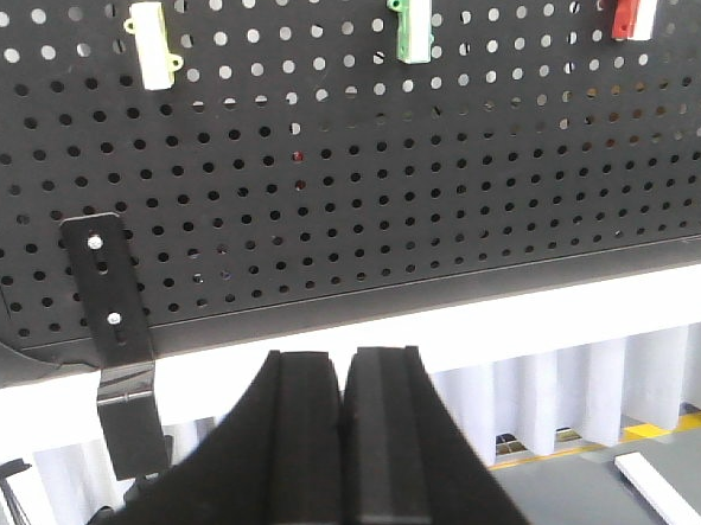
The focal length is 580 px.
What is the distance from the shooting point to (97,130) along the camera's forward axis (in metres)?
0.290

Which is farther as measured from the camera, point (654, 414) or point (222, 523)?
point (654, 414)

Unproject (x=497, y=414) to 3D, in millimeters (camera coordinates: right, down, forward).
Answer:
(344, 355, 1399)

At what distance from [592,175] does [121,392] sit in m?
0.305

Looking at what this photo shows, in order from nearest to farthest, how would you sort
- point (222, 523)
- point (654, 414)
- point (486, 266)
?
point (222, 523), point (486, 266), point (654, 414)

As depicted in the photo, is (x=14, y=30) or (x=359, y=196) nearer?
(x=14, y=30)

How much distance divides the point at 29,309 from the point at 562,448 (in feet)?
4.469

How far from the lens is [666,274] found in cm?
41.4

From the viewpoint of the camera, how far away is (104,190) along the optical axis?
30.3 cm

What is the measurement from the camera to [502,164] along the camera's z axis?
348 mm

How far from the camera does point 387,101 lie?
12.44 inches

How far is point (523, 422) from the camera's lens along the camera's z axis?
1395 millimetres

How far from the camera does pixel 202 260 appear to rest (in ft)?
1.085

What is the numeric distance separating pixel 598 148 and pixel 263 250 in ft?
0.694

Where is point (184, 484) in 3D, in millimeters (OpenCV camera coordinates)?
(-20, 27, 72)

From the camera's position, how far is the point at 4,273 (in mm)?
309

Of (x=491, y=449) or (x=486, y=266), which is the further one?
(x=491, y=449)

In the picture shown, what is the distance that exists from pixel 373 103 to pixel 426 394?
243 millimetres

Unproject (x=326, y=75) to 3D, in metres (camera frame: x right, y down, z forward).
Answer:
(-0.012, -0.098, 0.304)

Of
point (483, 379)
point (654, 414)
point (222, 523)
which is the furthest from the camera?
point (654, 414)

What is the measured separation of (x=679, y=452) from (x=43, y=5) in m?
1.571

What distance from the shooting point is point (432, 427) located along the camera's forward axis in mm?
89

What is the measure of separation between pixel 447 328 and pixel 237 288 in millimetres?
134
